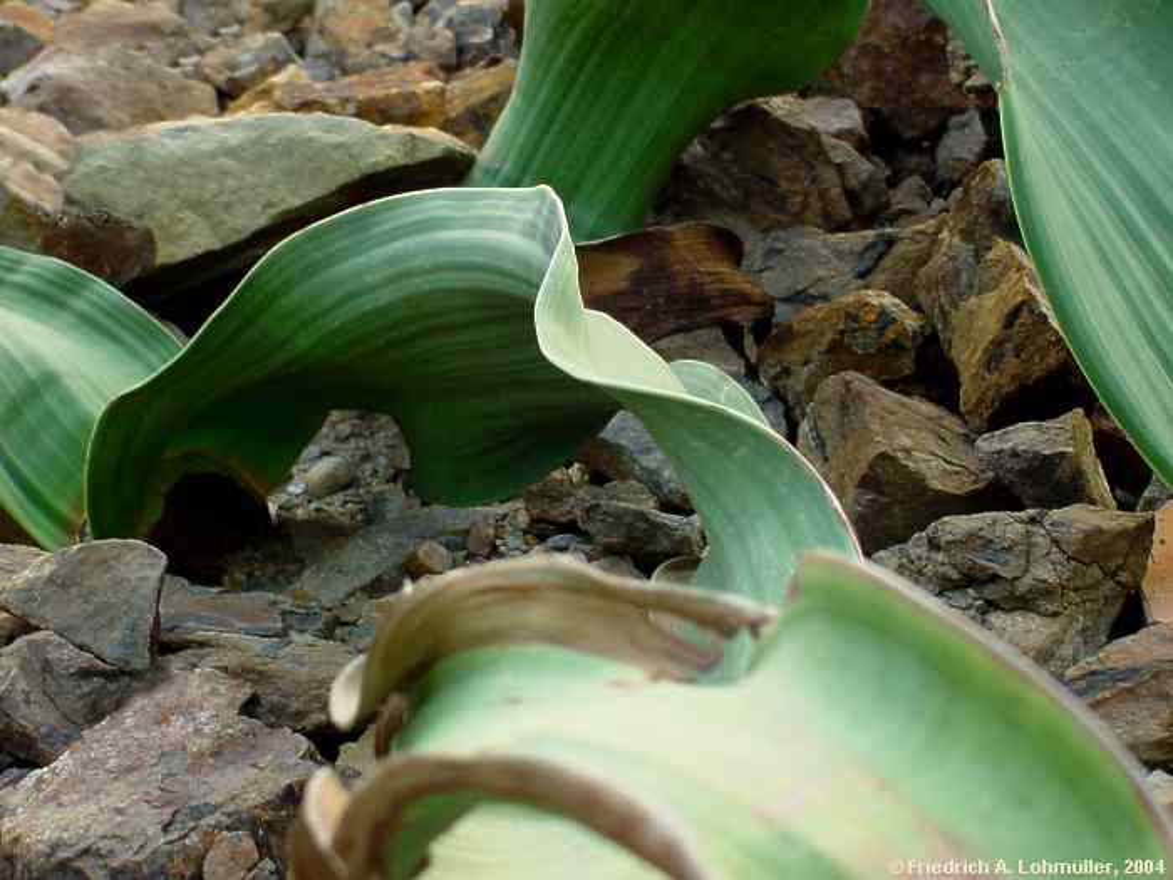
the angular stone at (252, 178) end-to-end length (centimetres):
19.2
the flat gray rock at (1033, 575) end-to-end length (centimetres):
10.2
grip width for the rust-colored rock at (892, 458) (centimetres):
8.2
camera range to the green leaf at (364, 351) (centimetres):
92.4
